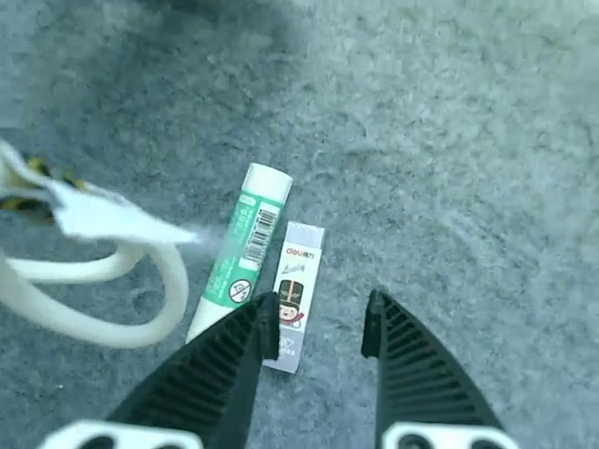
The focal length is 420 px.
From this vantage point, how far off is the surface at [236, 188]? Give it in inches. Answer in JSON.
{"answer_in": 7.4}
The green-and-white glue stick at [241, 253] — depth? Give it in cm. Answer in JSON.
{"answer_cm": 16.9}
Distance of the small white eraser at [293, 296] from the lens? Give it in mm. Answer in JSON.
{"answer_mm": 169}
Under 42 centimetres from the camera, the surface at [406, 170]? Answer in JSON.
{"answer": true}
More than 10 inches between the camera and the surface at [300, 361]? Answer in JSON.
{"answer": false}
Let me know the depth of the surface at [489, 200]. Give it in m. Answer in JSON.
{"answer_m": 0.181}
